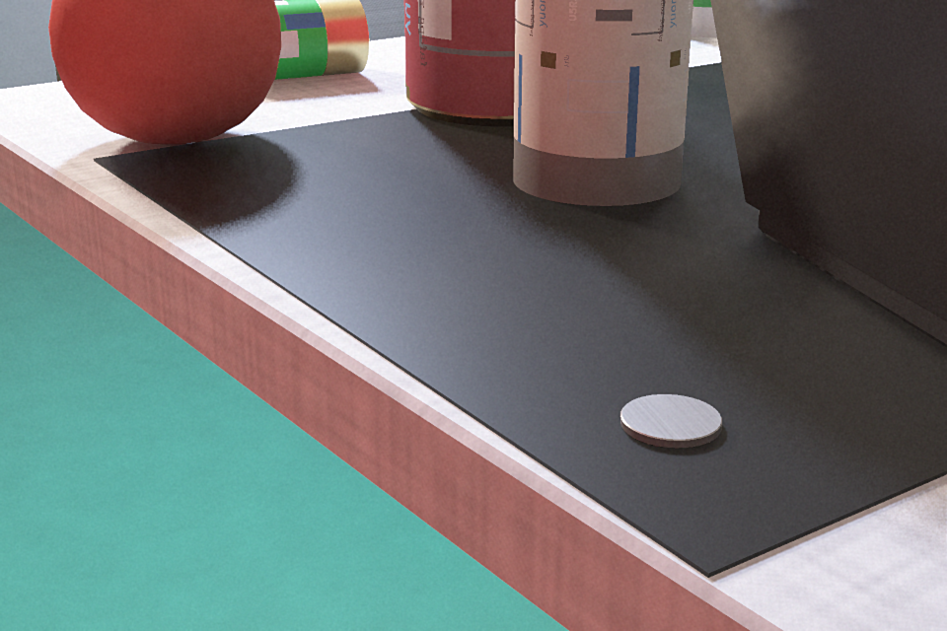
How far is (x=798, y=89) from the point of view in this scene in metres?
0.317

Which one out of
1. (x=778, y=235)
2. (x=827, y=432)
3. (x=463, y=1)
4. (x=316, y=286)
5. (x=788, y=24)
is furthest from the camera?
(x=463, y=1)

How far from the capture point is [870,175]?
29.9 cm

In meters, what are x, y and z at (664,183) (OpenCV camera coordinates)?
(0.059, -0.041, 0.399)

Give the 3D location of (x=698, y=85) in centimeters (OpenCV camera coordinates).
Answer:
(9.6, -9.8, 54.9)

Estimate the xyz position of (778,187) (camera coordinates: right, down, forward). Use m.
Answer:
(0.082, -0.034, 0.347)

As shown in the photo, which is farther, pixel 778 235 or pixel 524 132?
pixel 524 132

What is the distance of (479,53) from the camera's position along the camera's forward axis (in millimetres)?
469

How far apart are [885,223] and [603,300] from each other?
6.9 cm

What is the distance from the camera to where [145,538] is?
1629 mm

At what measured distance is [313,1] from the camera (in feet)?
1.818

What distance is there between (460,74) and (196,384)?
5.384 ft

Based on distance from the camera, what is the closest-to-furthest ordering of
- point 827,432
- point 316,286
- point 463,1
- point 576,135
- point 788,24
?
1. point 827,432
2. point 788,24
3. point 316,286
4. point 576,135
5. point 463,1

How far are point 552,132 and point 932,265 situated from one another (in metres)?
0.136

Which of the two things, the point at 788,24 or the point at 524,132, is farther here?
the point at 524,132

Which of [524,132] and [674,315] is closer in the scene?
[674,315]

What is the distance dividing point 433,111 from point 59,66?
0.135m

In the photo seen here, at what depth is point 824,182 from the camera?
0.322 metres

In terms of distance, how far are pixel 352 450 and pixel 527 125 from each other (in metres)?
0.141

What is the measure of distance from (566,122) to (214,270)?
115 mm

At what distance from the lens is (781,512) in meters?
0.229

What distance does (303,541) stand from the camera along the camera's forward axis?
63.92 inches

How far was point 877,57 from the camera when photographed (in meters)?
0.278
